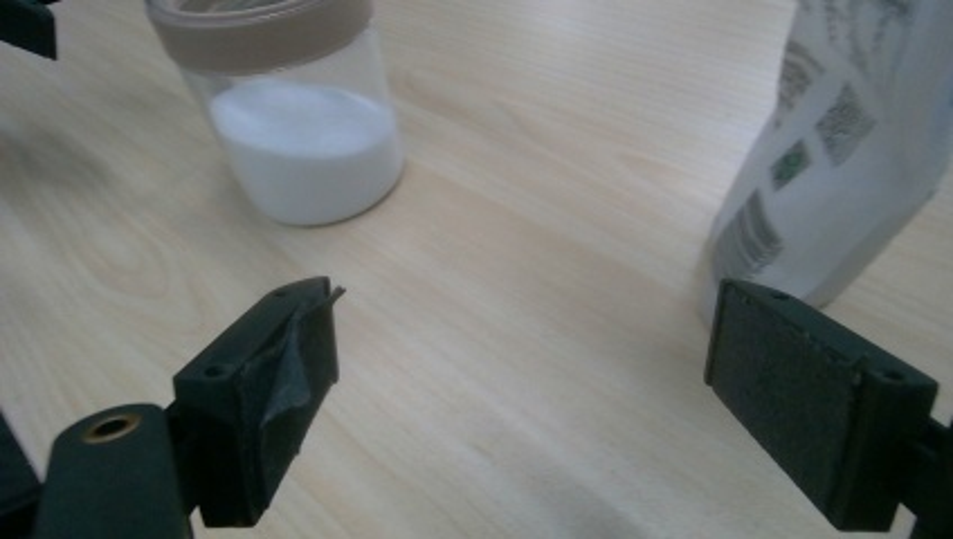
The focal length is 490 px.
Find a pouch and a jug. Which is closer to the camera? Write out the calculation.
Pouch: pixel (839, 147), depth ≈ 12.9 cm
Jug: pixel (293, 115), depth ≈ 18.8 cm
Depths: 12.9 < 18.8
Closer to the camera: pouch
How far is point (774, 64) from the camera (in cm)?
30.0
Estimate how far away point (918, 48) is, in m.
0.096
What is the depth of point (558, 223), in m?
0.221
